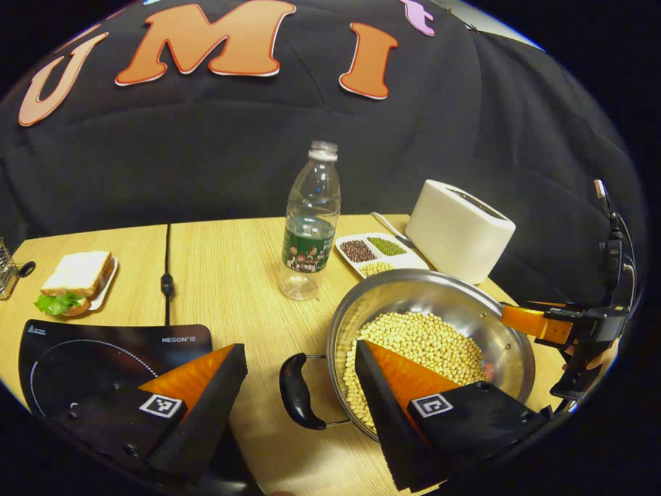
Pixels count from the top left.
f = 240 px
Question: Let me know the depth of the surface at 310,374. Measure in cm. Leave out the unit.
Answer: 21.1

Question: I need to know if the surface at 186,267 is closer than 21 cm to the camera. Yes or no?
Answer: No

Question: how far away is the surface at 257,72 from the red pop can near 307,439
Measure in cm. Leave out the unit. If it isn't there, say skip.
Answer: skip

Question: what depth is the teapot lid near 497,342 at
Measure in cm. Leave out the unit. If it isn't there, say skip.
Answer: skip

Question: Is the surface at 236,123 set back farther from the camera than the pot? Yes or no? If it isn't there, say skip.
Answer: Yes

